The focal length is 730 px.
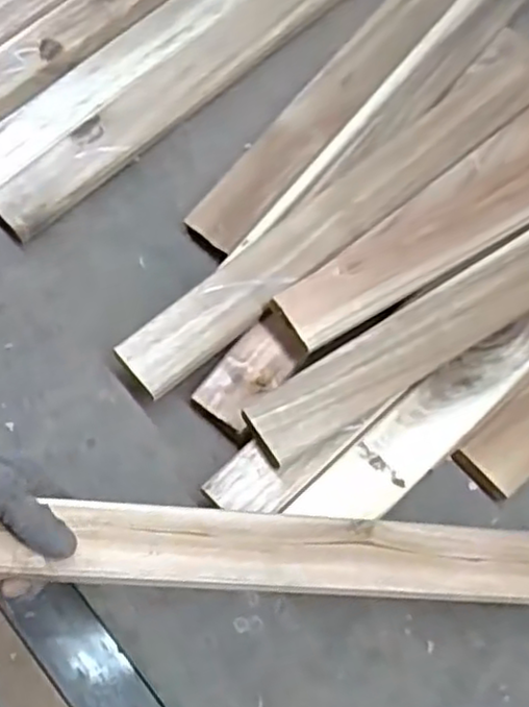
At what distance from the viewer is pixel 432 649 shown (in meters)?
0.516

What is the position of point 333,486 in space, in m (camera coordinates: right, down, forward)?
(0.049, 0.097, 0.532)

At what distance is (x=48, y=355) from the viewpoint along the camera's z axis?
0.564 metres

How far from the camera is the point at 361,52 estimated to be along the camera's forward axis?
71.3 cm

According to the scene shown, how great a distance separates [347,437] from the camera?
0.545m

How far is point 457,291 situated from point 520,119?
0.603ft

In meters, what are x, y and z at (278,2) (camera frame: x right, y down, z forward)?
(0.008, -0.324, 0.724)

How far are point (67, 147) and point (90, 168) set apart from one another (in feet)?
0.088

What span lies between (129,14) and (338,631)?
1.827 ft

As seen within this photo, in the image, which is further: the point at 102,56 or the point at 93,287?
the point at 102,56

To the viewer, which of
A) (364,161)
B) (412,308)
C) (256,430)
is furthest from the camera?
(364,161)

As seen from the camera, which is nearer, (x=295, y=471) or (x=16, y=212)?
(x=295, y=471)

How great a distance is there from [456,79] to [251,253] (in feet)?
0.860

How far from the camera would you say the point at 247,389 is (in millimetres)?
566

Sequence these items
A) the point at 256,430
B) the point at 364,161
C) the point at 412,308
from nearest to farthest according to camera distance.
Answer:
the point at 256,430 → the point at 412,308 → the point at 364,161

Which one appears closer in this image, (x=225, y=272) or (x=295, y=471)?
(x=295, y=471)

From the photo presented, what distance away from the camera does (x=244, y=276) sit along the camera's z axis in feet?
1.917

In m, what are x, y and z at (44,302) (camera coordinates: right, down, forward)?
(-0.179, -0.041, 0.577)

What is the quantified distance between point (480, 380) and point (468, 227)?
0.122m

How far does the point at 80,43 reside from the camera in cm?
65.4

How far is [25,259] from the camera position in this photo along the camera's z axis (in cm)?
59.2

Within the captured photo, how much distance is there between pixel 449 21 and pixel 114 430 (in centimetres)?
49.5

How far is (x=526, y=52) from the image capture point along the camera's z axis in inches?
28.51
